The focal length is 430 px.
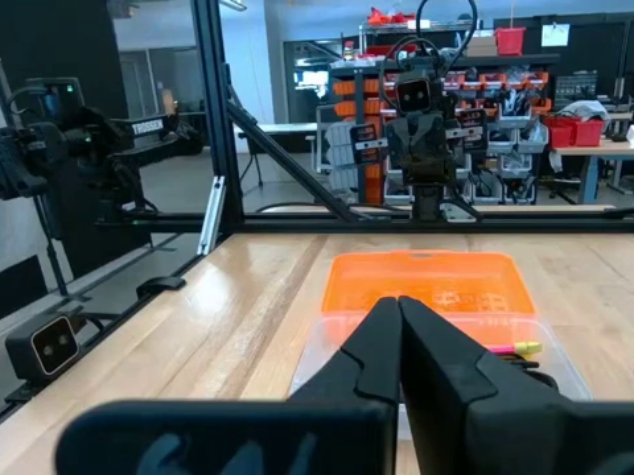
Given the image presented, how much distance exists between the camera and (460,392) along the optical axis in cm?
5.9

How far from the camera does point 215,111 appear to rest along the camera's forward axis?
2.464ft

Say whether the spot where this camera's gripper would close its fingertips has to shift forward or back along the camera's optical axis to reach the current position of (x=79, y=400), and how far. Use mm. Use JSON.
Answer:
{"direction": "forward", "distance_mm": 281}

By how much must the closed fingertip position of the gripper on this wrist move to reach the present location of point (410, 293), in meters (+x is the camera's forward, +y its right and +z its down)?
(0.392, 0.091, 0.047)

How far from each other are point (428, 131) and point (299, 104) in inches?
171.71

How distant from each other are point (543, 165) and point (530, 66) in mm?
646

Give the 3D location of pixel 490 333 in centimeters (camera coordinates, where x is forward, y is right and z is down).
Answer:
(40.0, 16.9, 9.3)

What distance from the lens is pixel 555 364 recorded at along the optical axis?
1.205 ft

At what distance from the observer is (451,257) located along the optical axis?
530 millimetres

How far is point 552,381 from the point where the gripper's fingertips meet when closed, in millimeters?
297

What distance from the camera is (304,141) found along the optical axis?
455.3cm

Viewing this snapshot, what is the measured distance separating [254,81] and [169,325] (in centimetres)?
463.5

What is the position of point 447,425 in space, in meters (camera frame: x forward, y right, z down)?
(0.064, 0.020, 0.029)

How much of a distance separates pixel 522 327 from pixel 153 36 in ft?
16.62

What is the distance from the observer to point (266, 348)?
44.0 centimetres

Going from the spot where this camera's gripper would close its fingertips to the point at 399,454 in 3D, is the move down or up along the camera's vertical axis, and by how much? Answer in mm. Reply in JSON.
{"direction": "down", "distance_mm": 133}

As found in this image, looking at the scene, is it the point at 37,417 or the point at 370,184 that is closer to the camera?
the point at 37,417

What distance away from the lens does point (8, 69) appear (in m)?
2.36

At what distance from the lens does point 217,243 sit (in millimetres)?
769

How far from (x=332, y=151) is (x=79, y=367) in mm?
2685

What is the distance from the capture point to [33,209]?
2.49 meters

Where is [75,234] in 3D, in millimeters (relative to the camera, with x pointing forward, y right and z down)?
(2771, -1485, -21)

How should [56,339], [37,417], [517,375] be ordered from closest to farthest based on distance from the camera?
[517,375], [37,417], [56,339]

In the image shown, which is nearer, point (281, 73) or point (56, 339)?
point (56, 339)

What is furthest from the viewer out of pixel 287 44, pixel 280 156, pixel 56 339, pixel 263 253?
pixel 287 44

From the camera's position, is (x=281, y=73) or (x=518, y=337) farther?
(x=281, y=73)

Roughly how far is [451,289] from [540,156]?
2.06 meters
